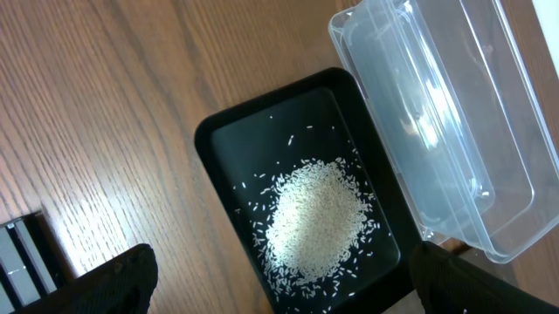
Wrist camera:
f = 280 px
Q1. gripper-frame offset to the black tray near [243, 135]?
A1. 4.2 centimetres to the left, 4.3 centimetres down and 22.0 centimetres forward.

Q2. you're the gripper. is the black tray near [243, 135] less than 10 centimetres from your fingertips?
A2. Nope.

